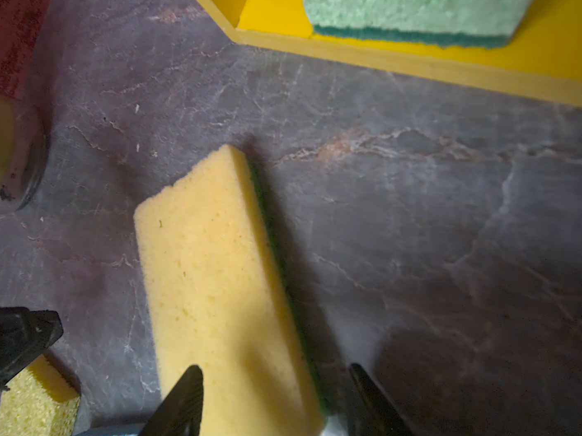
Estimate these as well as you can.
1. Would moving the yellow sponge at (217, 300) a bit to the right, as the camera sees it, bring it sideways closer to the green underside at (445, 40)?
Yes
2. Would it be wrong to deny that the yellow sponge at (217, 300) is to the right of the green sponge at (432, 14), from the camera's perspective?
No
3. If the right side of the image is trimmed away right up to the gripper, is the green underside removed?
Yes
